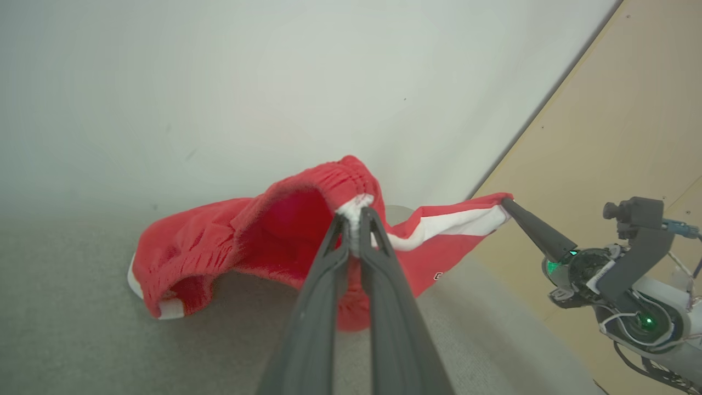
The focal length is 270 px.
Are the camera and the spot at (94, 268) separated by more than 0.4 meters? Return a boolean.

false

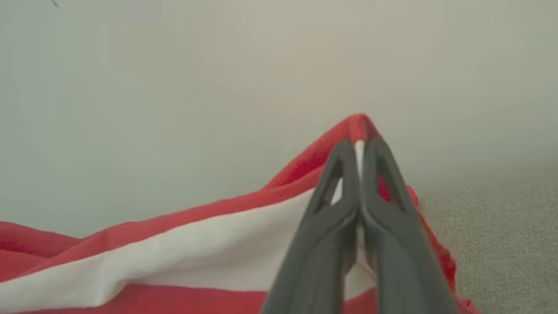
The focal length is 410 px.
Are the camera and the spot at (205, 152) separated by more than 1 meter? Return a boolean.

false

